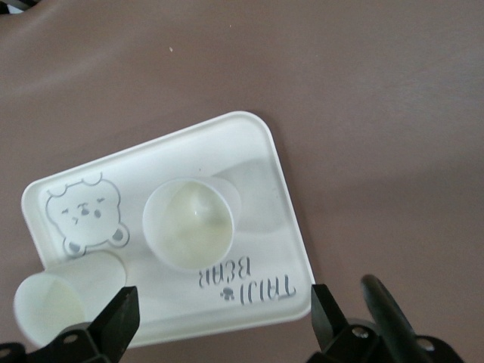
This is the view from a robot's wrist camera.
the tray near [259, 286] left-right relation to gripper = right
